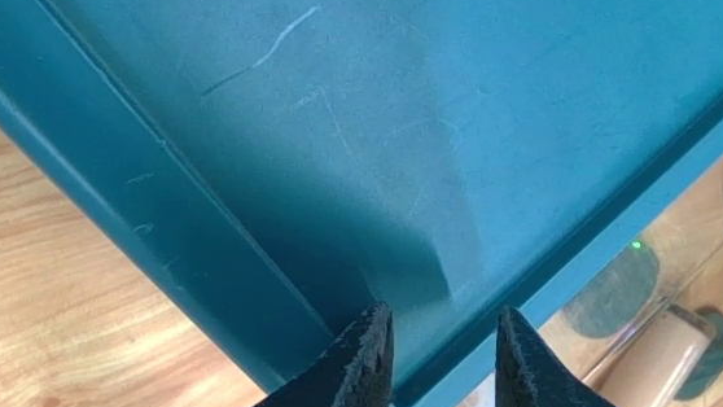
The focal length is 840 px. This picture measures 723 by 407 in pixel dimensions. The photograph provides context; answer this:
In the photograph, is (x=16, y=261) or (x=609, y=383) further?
(x=609, y=383)

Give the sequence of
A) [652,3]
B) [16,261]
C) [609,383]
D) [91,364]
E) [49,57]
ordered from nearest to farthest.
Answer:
[49,57], [652,3], [16,261], [91,364], [609,383]

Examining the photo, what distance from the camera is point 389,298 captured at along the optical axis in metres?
0.149

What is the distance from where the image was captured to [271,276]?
0.136m

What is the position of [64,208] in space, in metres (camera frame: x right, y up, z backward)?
(-0.096, -0.002, -0.282)

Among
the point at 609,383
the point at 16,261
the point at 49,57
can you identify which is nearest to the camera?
the point at 49,57

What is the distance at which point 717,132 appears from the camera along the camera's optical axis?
16.8cm

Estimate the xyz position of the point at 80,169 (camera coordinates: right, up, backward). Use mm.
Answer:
(-37, 4, -116)

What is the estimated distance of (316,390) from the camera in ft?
0.336

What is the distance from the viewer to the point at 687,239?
41.4 cm

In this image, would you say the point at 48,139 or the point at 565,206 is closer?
the point at 48,139

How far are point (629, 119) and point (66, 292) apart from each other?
0.205 metres

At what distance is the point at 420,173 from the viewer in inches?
5.64

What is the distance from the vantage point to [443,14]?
0.136 metres

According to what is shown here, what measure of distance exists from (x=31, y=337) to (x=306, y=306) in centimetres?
18.4

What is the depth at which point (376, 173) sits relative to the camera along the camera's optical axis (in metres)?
0.140

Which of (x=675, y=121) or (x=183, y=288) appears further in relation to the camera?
(x=675, y=121)

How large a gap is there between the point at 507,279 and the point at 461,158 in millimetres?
28

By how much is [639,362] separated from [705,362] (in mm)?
64

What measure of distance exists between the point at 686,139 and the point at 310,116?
0.082 metres

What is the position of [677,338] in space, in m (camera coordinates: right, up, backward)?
(0.154, -0.066, -0.397)

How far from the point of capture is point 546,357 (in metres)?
0.112

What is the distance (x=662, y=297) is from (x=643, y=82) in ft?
0.945
